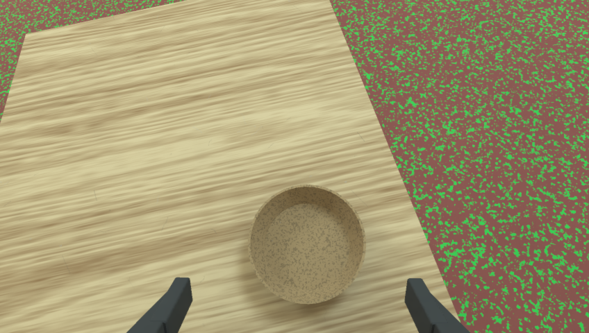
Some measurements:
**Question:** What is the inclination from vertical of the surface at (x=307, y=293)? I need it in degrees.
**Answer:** 28

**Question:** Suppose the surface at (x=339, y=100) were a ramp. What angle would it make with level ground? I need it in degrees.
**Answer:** 0

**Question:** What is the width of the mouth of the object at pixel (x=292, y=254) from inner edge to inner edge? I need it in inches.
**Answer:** 2.3

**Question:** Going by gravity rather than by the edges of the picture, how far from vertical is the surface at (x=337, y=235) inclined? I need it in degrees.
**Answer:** 90

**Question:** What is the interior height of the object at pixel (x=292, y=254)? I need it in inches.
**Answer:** 0.5

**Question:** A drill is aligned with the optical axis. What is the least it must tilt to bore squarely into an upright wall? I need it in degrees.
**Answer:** 64

